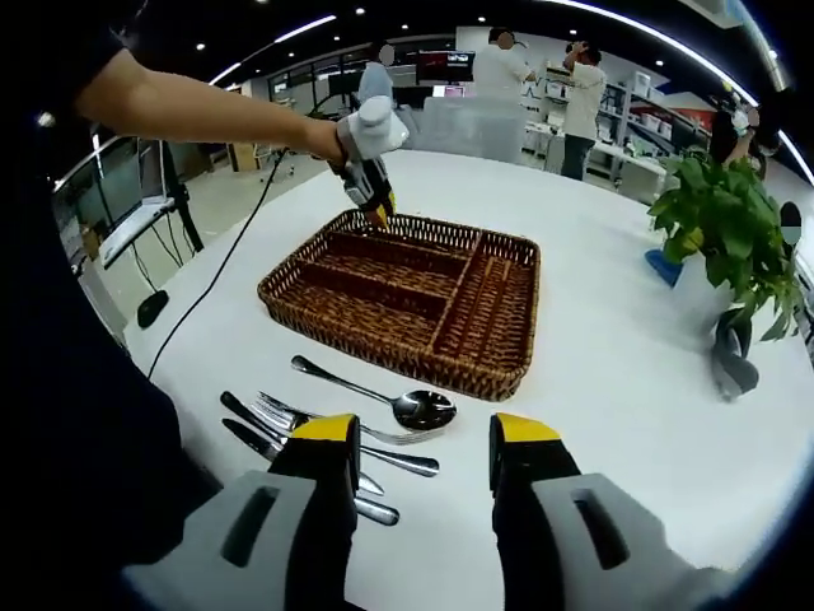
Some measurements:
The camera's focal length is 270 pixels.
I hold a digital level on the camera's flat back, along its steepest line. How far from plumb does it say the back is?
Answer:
46 deg
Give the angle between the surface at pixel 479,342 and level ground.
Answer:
0 deg
